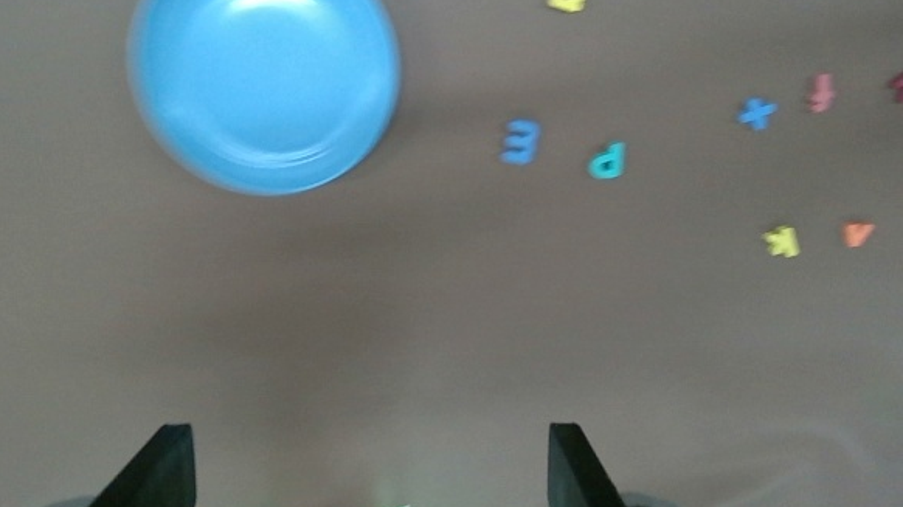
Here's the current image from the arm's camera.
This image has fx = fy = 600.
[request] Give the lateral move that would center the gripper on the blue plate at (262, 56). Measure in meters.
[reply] left: 0.108
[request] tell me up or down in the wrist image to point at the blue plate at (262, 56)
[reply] up
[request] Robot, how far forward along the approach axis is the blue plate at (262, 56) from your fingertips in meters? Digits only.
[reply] 0.329
